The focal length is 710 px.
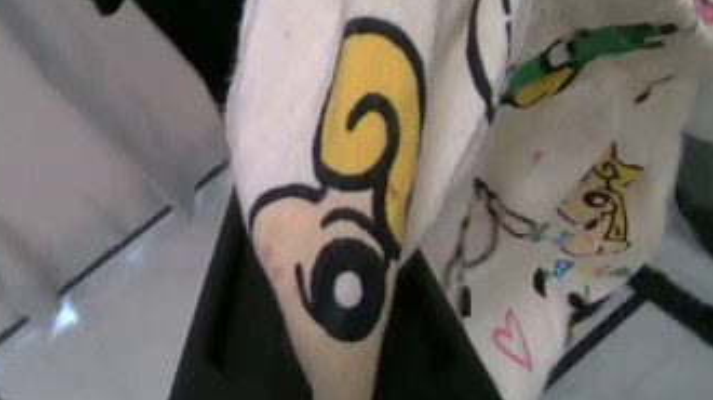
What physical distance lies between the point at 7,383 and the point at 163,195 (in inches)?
21.19

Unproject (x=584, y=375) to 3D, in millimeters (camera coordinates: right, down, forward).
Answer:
(329, 256, 1103)

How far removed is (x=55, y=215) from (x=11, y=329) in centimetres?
30.5

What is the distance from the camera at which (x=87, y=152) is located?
141.1cm

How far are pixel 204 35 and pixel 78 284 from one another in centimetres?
110.8

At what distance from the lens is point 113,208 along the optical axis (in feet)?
5.00

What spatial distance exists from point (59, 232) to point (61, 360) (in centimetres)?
27.7

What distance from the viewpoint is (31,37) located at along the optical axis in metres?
1.21

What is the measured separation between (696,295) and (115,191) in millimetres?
1103

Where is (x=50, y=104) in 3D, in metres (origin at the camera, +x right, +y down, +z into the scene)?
(-0.598, -0.187, 1.306)

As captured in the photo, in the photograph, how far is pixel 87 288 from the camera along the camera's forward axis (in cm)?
154.6

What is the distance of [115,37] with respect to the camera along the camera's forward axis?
1313 mm

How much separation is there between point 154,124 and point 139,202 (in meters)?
0.20

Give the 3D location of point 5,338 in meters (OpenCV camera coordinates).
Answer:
(-0.800, 0.320, 1.516)

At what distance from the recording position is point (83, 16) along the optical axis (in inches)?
49.42

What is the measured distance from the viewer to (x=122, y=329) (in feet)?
4.76

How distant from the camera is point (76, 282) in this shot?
1555 mm

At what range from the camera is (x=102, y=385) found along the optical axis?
138.2 cm
